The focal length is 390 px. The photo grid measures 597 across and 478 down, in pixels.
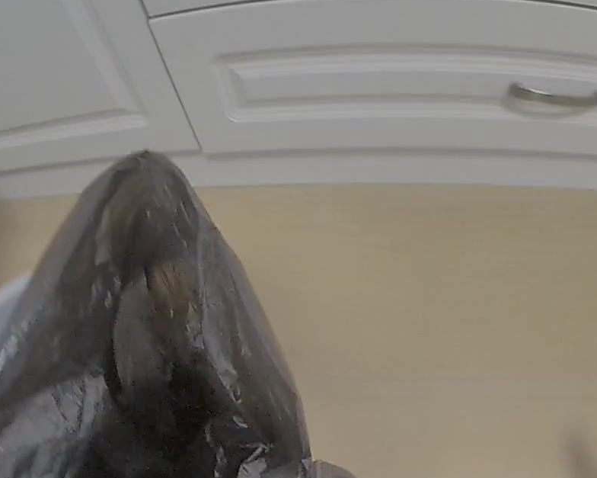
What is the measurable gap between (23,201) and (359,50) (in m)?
0.61

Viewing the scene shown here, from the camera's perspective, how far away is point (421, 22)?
0.32 m

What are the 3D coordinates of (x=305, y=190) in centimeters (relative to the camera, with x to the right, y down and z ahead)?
(1.0, -6.5, 53.3)

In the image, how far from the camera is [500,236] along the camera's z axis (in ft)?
1.50

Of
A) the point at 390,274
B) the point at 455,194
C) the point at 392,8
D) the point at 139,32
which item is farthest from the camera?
the point at 455,194

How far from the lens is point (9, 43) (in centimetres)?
35.0

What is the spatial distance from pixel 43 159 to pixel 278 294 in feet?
1.30

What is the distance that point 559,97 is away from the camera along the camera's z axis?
33.9 cm

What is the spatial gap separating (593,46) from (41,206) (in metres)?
0.78

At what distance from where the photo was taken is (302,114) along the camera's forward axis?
1.381 ft

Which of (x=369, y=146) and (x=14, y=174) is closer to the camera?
(x=369, y=146)

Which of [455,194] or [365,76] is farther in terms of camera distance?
[455,194]

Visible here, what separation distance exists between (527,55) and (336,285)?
0.31 meters

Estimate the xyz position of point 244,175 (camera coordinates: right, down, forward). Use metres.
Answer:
(-0.073, -0.086, 0.532)

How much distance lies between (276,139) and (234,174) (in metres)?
0.10

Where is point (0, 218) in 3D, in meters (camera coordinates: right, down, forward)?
(-0.530, -0.043, 0.601)

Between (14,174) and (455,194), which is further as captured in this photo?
(14,174)

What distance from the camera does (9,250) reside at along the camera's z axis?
55.8cm

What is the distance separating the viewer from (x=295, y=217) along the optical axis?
51.3 cm

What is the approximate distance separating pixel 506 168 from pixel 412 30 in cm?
23.6

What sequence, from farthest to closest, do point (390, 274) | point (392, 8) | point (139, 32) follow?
point (390, 274), point (139, 32), point (392, 8)

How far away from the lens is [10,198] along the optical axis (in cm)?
61.8

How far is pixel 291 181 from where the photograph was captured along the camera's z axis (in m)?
0.54
